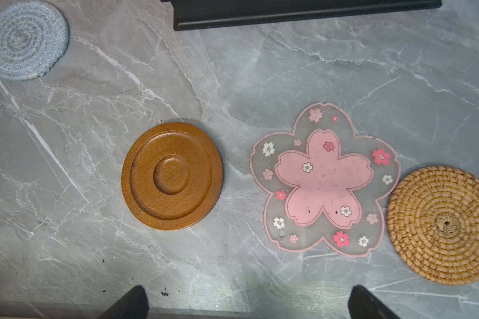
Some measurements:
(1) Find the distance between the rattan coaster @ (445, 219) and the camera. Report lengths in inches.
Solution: 8 inches from the camera.
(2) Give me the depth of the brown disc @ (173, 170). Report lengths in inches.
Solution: Roughly 9 inches from the viewpoint.
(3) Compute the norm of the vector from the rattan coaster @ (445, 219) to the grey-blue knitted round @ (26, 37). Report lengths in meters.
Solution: The distance is about 0.52 meters.
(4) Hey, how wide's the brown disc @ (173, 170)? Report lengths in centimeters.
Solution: Around 11 centimeters, I'd say.
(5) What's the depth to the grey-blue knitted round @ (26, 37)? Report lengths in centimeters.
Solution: Close to 26 centimeters.
